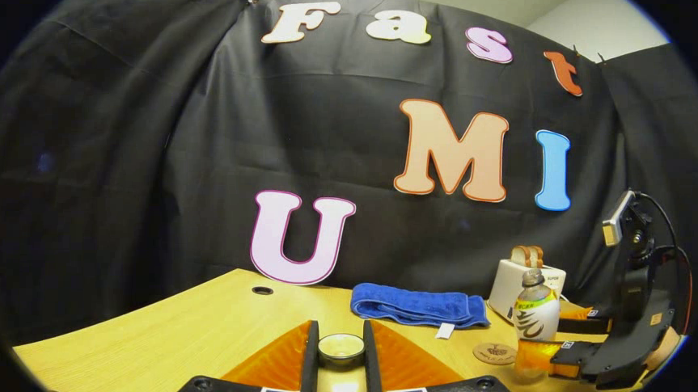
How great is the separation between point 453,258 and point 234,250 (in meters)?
0.632

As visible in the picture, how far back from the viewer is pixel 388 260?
2.226 feet

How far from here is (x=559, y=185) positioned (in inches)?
23.07

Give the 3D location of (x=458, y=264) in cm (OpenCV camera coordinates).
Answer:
(30.9, 21.4, 65.3)

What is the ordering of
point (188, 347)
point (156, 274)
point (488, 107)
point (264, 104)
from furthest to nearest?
point (264, 104) → point (488, 107) → point (156, 274) → point (188, 347)

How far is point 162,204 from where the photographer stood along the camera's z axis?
23.09 inches

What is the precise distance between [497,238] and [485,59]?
0.703 metres

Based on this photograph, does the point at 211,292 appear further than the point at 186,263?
No

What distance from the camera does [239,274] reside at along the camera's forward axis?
0.646m

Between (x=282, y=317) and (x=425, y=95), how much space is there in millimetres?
770

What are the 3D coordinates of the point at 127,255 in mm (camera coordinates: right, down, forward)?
(-536, 156, 439)

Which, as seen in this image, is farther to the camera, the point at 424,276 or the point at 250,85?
the point at 250,85

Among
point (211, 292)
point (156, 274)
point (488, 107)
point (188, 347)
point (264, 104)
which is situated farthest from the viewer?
point (264, 104)

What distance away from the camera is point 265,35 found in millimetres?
845

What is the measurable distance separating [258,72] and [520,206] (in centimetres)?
99.5

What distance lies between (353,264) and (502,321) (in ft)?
1.433

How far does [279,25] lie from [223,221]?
947 mm

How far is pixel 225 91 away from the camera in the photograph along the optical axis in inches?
28.78

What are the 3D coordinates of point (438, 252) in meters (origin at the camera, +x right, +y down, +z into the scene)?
(0.249, 0.175, 0.667)

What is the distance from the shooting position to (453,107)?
707mm

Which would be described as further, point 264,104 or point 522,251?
point 264,104

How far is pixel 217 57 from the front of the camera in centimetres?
70.1

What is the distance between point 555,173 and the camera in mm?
594
